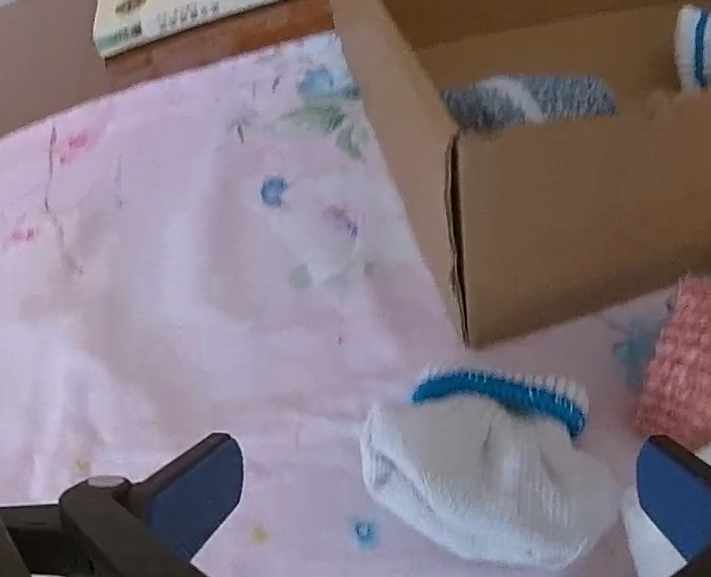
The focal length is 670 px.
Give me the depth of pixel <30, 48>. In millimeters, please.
492 mm.
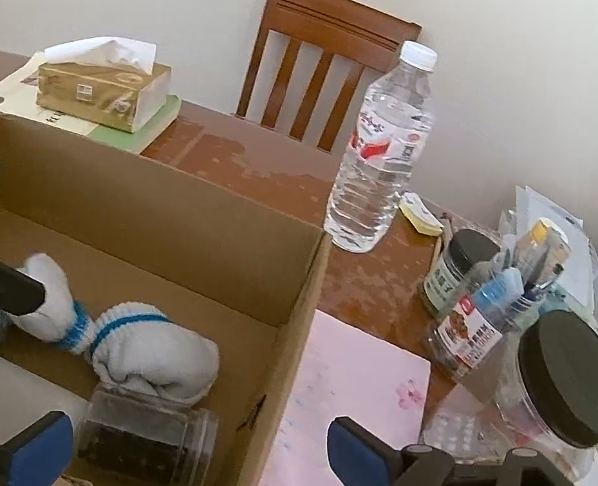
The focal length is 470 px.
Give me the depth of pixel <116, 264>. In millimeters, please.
379 mm.
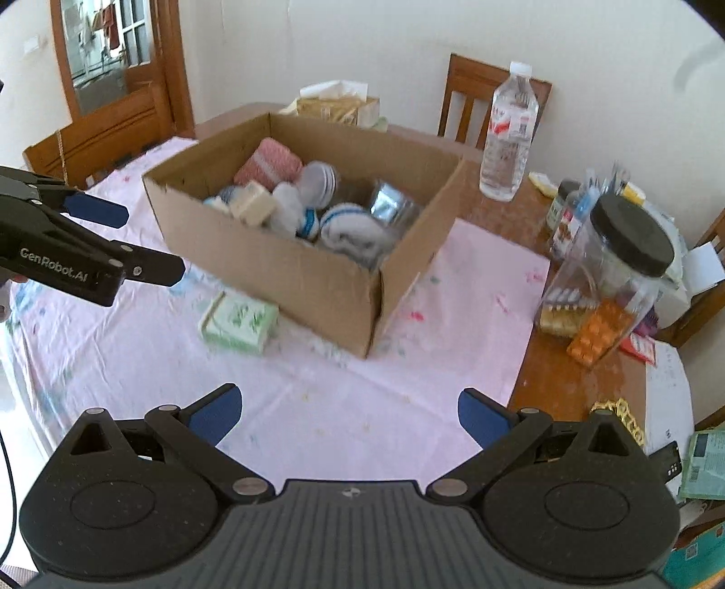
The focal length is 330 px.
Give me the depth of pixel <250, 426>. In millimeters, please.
245 mm.
